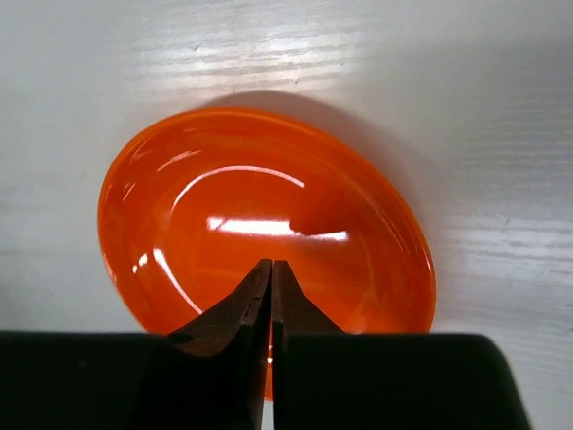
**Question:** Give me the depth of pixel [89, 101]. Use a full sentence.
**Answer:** Along the camera's viewing axis, pixel [89, 101] is 163 millimetres out.

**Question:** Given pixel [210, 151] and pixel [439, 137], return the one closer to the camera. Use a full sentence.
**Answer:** Pixel [210, 151] and pixel [439, 137] differ in depth, and the closer of them is pixel [439, 137].

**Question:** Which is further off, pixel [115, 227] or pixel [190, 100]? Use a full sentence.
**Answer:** Of pixel [115, 227] and pixel [190, 100], the camera is farther from pixel [115, 227].

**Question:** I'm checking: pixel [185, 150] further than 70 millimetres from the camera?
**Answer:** yes

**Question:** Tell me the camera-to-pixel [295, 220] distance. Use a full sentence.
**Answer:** The z-distance from the camera to pixel [295, 220] is 157 millimetres.

